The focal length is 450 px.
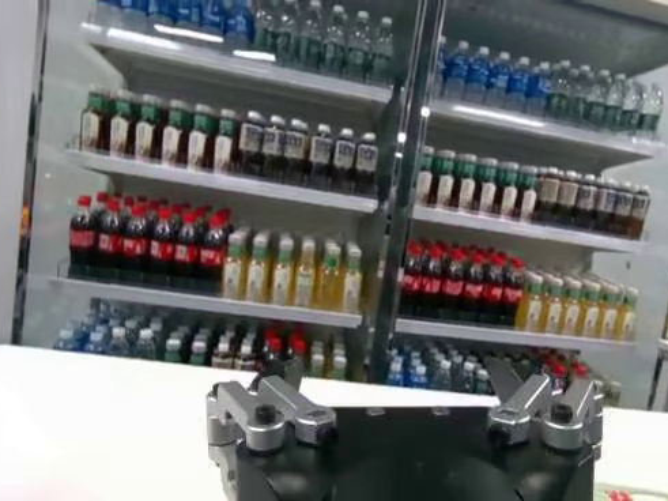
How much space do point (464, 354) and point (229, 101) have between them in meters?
1.24

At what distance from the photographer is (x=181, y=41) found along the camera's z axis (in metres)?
1.38

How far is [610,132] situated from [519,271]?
625 mm

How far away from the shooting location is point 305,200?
136.2cm

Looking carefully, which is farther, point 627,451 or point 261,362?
point 261,362

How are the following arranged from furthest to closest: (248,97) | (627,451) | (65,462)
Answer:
(248,97)
(627,451)
(65,462)

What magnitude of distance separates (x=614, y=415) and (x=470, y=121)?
1.09 m

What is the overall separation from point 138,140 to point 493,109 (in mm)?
1124

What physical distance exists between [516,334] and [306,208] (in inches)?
33.34

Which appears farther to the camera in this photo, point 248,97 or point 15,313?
point 248,97

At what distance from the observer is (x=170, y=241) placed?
4.471ft

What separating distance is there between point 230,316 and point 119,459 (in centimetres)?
119.6

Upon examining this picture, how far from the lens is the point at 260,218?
165.5 cm

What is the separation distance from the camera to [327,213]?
1.66m

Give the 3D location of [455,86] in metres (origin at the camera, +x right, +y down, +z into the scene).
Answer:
(0.405, -0.545, 1.471)

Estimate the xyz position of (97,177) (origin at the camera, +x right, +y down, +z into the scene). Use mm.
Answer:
(-833, -257, 1662)

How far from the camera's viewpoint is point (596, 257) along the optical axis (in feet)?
5.86

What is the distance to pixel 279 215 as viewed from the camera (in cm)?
166.0

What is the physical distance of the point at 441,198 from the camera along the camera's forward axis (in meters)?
1.44

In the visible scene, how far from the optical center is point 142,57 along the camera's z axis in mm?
1427

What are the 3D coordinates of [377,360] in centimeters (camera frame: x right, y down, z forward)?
(13.2, 32.4, 132.0)

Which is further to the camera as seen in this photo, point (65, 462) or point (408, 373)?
point (408, 373)

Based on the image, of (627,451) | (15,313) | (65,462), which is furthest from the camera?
(15,313)
